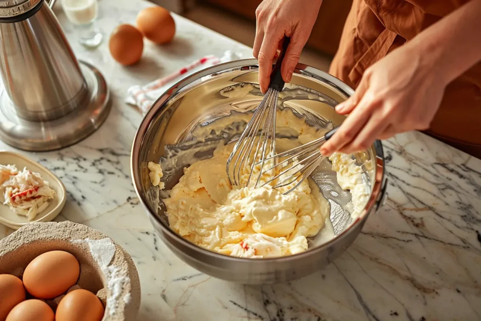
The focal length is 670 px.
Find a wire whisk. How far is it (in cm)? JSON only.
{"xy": [257, 134], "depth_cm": 77.7}
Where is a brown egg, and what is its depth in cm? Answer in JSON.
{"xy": [51, 274], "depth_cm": 63.0}
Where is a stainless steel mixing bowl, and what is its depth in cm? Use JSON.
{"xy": [221, 103], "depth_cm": 76.1}
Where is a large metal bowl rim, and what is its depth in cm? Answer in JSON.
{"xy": [252, 66], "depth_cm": 72.6}
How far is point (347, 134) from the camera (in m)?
0.58
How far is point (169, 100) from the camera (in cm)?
71.1
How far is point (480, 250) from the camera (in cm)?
70.2
